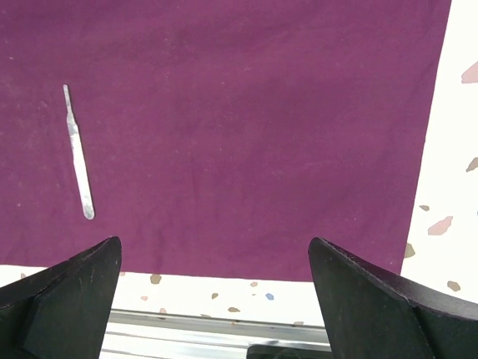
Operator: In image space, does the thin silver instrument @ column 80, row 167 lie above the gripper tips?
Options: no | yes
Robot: yes
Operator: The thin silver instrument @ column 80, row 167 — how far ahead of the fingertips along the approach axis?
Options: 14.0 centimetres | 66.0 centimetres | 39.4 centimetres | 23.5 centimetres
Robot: 14.0 centimetres
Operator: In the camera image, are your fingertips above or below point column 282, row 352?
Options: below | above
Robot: above
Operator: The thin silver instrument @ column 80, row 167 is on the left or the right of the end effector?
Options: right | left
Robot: left
